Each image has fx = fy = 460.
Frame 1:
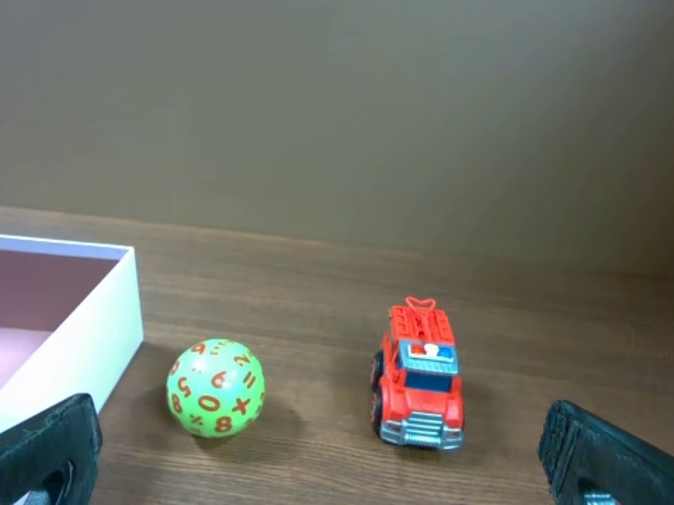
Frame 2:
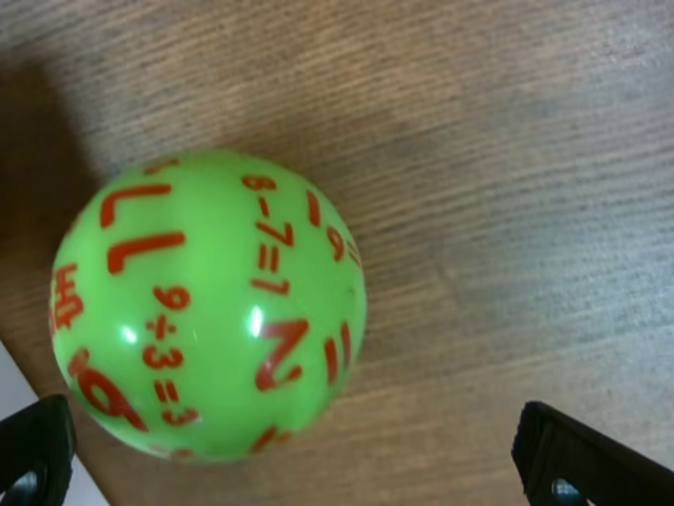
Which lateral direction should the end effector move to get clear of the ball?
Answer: Right
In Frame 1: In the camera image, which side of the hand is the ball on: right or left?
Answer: Left
